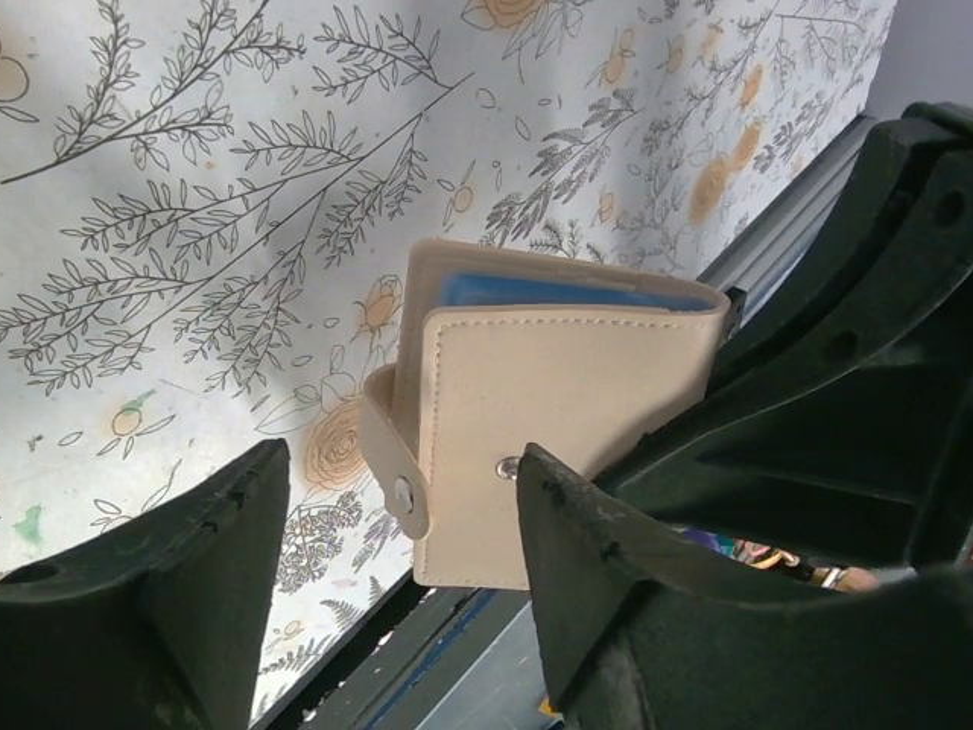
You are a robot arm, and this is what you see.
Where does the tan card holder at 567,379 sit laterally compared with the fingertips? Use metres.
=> right by 0.042
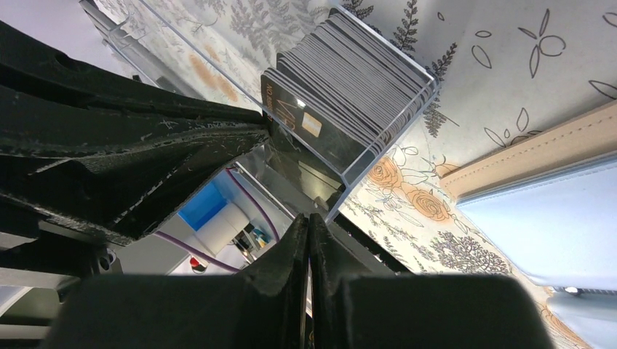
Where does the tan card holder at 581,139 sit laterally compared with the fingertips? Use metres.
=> right by 0.087
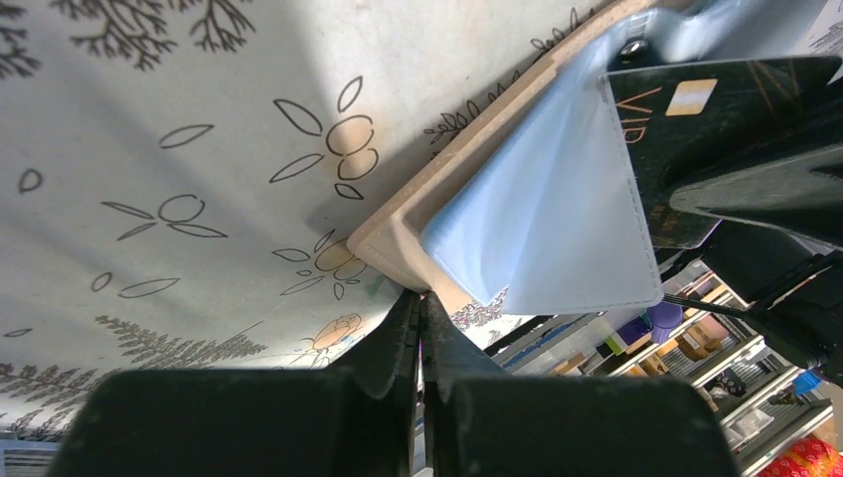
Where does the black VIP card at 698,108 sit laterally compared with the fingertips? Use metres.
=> right by 0.073
